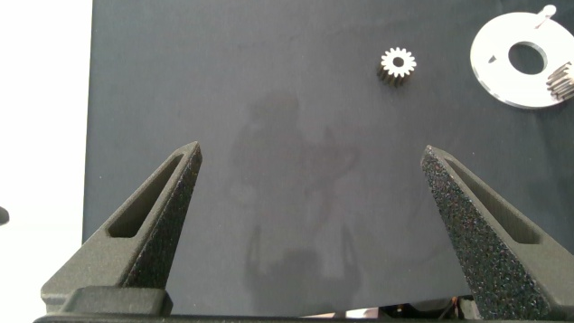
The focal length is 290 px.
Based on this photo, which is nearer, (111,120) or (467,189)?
(467,189)

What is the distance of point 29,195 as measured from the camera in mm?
364

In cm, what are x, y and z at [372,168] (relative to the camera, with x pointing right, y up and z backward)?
(10.6, -0.9, -36.1)

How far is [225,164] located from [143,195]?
27.9 cm

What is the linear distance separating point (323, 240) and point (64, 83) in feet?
1.333

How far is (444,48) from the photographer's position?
1.301 ft

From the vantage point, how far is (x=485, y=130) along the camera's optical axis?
367mm

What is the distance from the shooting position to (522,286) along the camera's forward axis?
7.0cm

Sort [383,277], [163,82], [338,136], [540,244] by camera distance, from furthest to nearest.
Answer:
[163,82]
[338,136]
[383,277]
[540,244]

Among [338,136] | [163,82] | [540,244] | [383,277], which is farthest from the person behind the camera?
[163,82]

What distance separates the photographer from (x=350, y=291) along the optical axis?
1.075ft

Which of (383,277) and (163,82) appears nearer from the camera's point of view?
(383,277)

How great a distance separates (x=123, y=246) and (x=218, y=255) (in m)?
0.285

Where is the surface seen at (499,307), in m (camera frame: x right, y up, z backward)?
(0.058, -0.040, -0.079)

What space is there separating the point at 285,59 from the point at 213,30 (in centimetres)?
11.2

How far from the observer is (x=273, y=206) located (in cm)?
35.3

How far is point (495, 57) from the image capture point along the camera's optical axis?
1.242 ft

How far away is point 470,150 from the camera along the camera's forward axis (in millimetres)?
362

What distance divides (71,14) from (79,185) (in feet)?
0.855

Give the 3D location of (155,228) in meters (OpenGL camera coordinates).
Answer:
(-0.036, -0.018, -0.081)

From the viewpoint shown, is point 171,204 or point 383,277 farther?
point 383,277

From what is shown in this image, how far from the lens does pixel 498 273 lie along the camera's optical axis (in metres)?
0.079

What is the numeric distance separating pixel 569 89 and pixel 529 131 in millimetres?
60
